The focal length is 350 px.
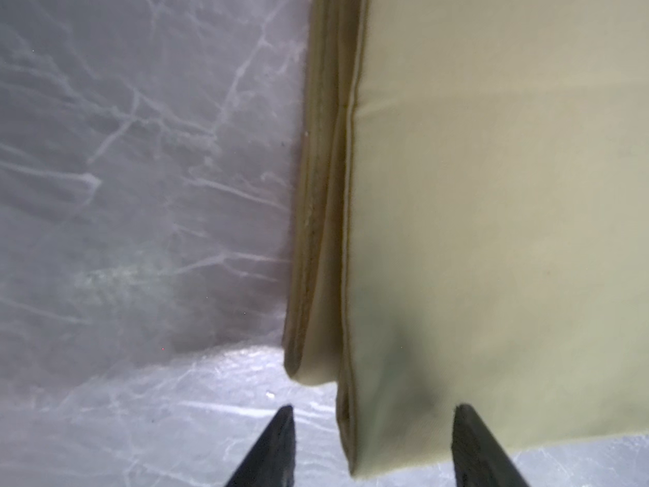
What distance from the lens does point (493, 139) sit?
0.091 meters

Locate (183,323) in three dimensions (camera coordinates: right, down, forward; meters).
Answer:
(-0.040, 0.021, 0.111)

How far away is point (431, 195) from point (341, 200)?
2.7 cm

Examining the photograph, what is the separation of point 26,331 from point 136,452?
0.047m

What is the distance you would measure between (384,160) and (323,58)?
0.030 m

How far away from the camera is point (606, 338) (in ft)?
0.369

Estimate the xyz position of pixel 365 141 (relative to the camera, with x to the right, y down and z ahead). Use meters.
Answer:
(0.012, -0.027, 0.096)

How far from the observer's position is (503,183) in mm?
94

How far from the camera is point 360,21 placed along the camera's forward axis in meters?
0.088

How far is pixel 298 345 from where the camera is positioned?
11.4 centimetres

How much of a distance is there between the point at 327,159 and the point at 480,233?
0.050 m

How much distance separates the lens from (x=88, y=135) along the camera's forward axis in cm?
9.2

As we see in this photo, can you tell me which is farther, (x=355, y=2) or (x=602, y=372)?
(x=602, y=372)

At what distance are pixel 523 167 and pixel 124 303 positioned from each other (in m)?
0.118

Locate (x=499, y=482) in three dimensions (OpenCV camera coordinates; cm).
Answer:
(3.4, 4.3, 6.5)

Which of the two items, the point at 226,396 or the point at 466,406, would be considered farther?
the point at 226,396

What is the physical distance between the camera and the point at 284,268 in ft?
0.361

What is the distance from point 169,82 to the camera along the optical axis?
9.0 cm

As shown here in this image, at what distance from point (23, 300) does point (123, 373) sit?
30mm

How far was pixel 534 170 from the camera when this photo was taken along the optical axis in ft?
0.305

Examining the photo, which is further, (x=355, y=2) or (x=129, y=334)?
(x=129, y=334)
